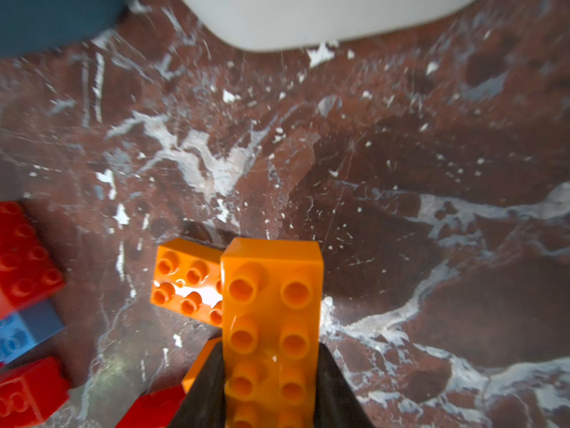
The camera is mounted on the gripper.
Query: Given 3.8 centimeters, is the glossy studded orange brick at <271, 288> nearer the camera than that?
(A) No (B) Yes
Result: (A)
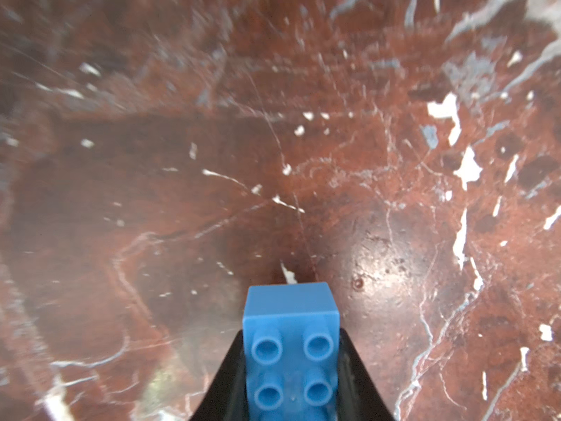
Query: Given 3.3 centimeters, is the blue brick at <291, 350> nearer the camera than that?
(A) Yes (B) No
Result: (B)
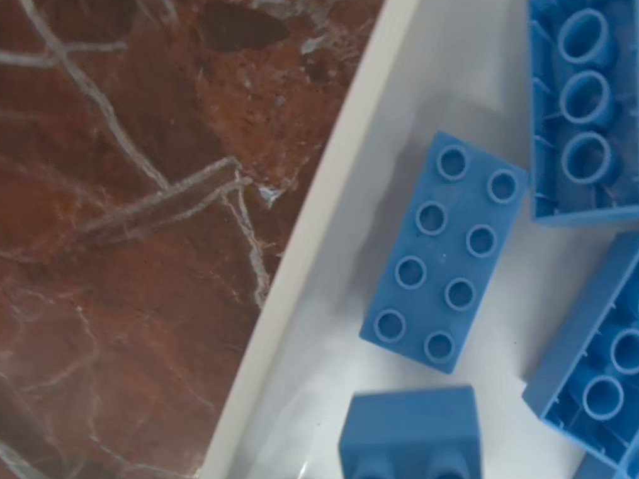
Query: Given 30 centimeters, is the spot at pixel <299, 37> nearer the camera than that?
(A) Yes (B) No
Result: (A)
